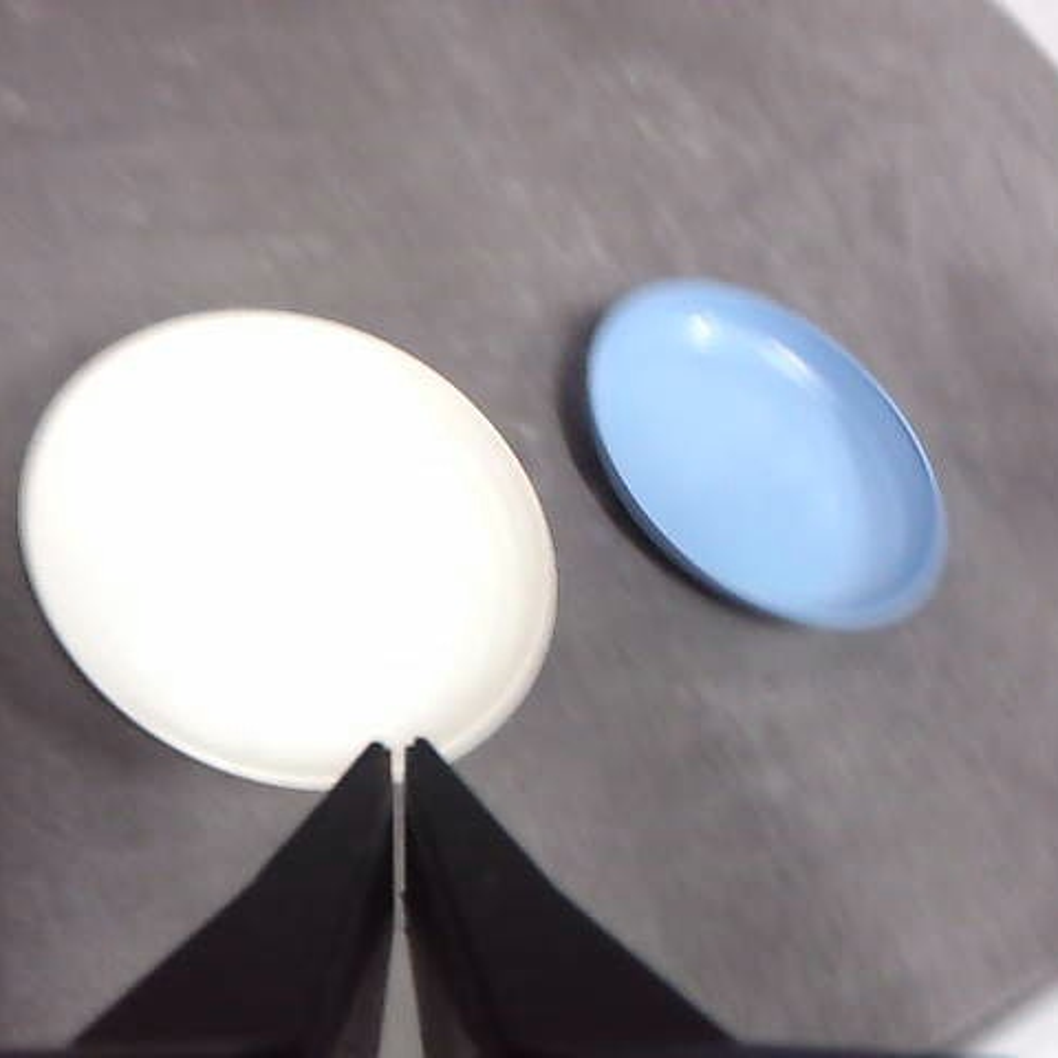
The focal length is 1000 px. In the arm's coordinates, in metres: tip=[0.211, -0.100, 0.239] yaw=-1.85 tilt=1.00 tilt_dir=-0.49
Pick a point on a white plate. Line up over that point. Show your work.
White plate: at (287, 549)
Going straight down, the gripper lands at: (174, 1045)
Offset right in the picture ≈ 0.021 m
Offset up in the picture ≈ 0.174 m
Picture right, in the arm's axes = (cos(yaw), sin(yaw)) = (cos(-1.85), sin(-1.85)) = (-0.276, -0.961)
Picture up, in the arm's axes = (-sin(yaw), cos(yaw)) = (0.961, -0.276)
Move = offset right × picture right + offset up × picture up = 0.021 × (-0.276, -0.961) + 0.174 × (0.961, -0.276) = (0.161, -0.068) m
New position = tip + move = (0.211, -0.100) + (0.161, -0.068) = (0.372, -0.168) m
Length of the move = √(0.161² + (-0.068)²) = 0.175 m
Lined up before the move (within 0.02 m)? 0.175 ≥ 0.02, so no
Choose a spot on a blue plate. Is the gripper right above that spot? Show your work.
Blue plate: at (759, 452)
Going straight down, the gripper lands at: (174, 1045)
Offset right in the picture ≈ 0.262 m
Offset up in the picture ≈ 0.284 m
Picture right, in the arm's axes = (cos(yaw), sin(yaw)) = (cos(-1.85), sin(-1.85)) = (-0.276, -0.961)
Picture up, in the arm's axes = (-sin(yaw), cos(yaw)) = (0.961, -0.276)
Move = offset right × picture right + offset up × picture up = 0.262 × (-0.276, -0.961) + 0.284 × (0.961, -0.276) = (0.201, -0.330) m
New position = tip + move = (0.211, -0.100) + (0.201, -0.330) = (0.412, -0.430) m
Length of the move = √(0.201² + (-0.330)²) = 0.386 m
Lined up (within 0.02 m)? 0.386 ≥ 0.02, so no
